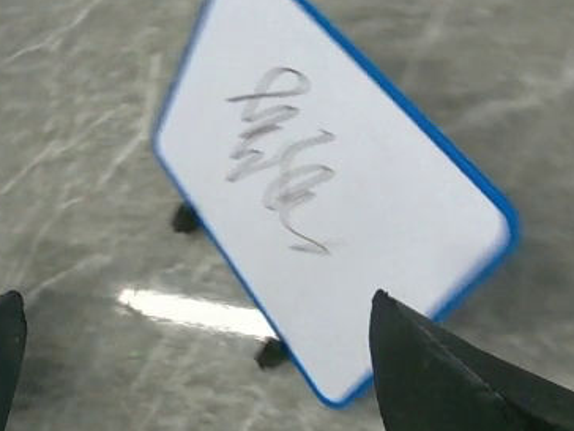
Input: Let me know the depth of the spot at pixel (398, 134). Measure in cm. Just the number.
Output: 38.3
Input: At what distance from the camera does the spot at pixel (451, 300) appear (cm)? Just the number.
Output: 37.1
Input: what is distance of the spot at pixel (440, 52) to the camera
Measure in cm. Just the number.
Output: 55.4
